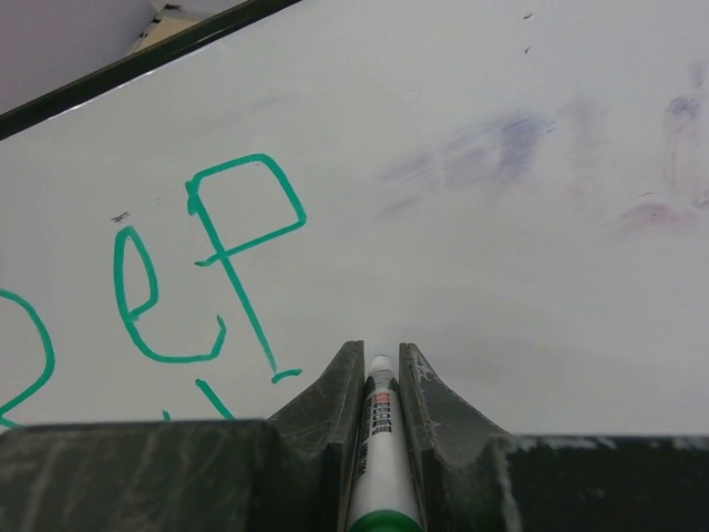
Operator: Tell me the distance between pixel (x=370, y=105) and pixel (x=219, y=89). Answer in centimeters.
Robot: ~4 cm.
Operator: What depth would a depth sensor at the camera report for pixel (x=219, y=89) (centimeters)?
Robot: ~14 cm.
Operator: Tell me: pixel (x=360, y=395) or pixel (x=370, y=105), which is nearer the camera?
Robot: Pixel (x=360, y=395).
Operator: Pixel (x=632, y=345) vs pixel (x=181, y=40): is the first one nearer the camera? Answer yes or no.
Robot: No.
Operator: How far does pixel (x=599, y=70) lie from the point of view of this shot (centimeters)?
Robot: ~15 cm.
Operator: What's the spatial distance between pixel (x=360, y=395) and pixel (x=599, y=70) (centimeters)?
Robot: ~13 cm.
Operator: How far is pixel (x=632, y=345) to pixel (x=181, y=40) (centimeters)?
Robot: ~19 cm.
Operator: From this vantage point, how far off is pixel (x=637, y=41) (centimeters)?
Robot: ~15 cm.
